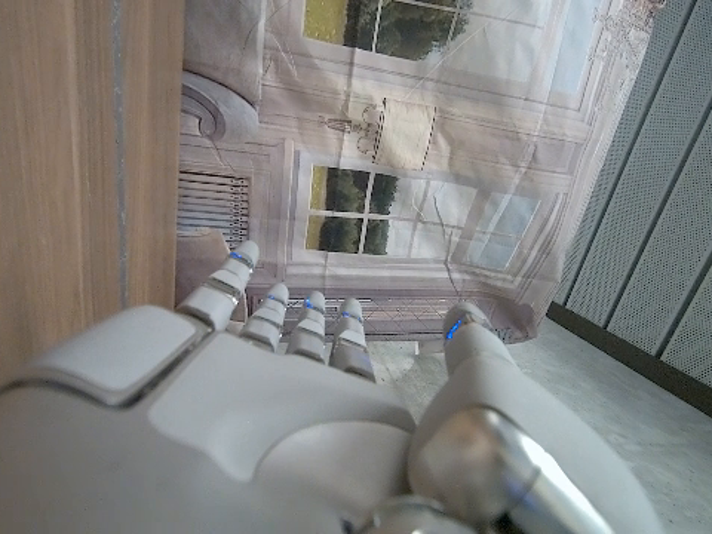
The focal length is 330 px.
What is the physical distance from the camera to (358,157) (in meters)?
0.671

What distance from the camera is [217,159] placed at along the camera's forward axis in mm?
597

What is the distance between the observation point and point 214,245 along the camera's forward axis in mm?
642

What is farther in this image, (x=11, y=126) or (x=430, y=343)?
(x=430, y=343)

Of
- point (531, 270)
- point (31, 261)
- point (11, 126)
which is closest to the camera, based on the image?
point (11, 126)

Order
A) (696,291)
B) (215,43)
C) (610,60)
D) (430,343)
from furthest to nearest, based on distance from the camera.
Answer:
(696,291), (430,343), (610,60), (215,43)

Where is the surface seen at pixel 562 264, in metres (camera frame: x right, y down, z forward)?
(0.497, -0.003, 0.850)

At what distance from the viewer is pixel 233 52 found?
0.552m

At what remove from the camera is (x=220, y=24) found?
1.752 feet

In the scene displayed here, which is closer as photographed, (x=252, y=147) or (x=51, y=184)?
(x=51, y=184)

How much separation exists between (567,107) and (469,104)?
0.656 feet

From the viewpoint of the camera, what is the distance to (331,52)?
0.583 metres

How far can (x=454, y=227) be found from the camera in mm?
782

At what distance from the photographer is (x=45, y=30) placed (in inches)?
7.79

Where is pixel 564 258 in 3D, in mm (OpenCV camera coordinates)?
(498, -16, 848)

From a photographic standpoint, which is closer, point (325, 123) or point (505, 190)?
point (325, 123)

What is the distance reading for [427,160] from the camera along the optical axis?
701mm

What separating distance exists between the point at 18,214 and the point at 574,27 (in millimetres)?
834

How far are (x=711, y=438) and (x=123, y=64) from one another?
1.525 m

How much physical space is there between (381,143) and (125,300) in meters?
0.509

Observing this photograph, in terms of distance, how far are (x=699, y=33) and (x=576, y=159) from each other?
1.050 meters

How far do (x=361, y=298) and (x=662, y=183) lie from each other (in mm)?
1278

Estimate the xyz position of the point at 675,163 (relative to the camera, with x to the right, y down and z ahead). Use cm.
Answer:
(113.0, -33.6, 129.6)
